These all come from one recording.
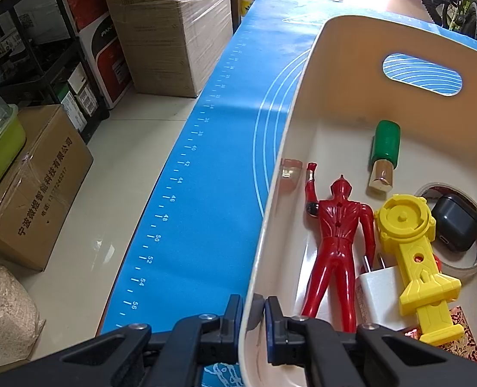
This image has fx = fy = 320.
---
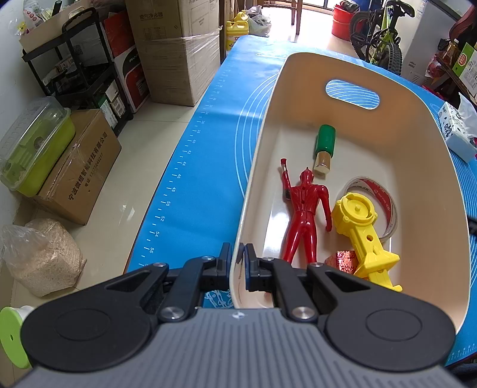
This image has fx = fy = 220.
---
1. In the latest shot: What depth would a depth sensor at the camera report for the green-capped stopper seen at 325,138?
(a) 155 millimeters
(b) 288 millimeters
(b) 288 millimeters
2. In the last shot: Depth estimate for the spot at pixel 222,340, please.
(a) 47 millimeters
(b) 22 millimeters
(a) 47 millimeters
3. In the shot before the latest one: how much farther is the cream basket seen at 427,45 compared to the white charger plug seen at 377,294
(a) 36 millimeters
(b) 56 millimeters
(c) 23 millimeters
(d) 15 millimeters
(a) 36 millimeters
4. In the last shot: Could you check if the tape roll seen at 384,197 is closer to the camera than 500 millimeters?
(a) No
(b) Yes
(b) Yes
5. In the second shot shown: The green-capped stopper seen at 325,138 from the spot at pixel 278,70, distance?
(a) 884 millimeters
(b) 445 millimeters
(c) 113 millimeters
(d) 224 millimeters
(d) 224 millimeters
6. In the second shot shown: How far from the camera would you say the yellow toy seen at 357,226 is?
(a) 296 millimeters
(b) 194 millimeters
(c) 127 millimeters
(b) 194 millimeters
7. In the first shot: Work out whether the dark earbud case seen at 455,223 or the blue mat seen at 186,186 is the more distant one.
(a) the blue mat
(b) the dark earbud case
(a) the blue mat
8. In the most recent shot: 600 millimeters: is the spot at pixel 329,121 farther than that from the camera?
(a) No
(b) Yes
(a) No
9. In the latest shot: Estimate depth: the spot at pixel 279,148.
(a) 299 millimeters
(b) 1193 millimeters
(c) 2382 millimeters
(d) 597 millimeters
(a) 299 millimeters
